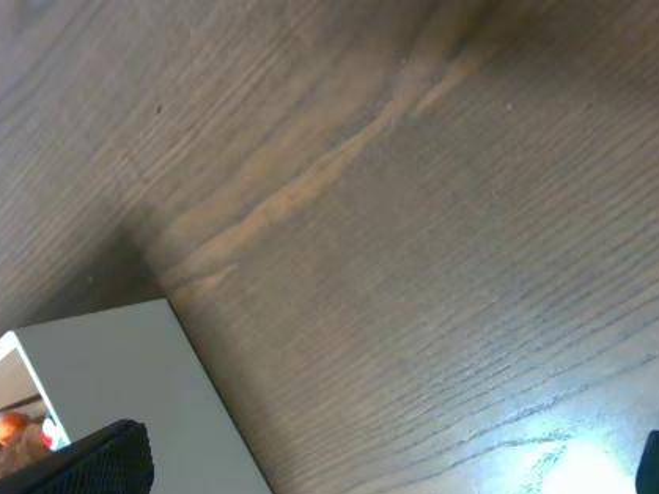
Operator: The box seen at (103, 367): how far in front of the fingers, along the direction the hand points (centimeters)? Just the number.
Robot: 15.8
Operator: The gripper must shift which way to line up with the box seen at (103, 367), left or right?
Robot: left
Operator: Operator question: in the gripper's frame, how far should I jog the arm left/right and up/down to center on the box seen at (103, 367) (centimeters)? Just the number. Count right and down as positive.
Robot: (-15.5, 8.6)
